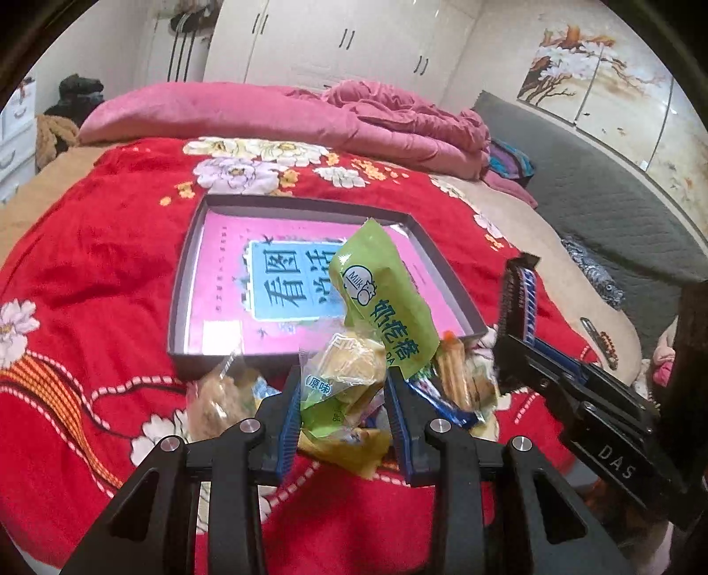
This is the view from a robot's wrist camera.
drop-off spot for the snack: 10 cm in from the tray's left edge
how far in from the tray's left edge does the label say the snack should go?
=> it says 10 cm in.
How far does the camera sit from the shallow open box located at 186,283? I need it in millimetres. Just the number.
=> 218
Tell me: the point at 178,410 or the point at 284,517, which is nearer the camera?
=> point at 284,517
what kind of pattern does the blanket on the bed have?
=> it has big pale flowers on it.
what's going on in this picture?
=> a gripper is holding a wrapped snack over a bed, with more snack packets and a shallow box lying on the blanket.
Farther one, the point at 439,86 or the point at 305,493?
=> point at 439,86
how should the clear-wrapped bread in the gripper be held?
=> gently, so it doesn't get squashed
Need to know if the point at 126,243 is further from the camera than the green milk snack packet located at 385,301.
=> Yes.
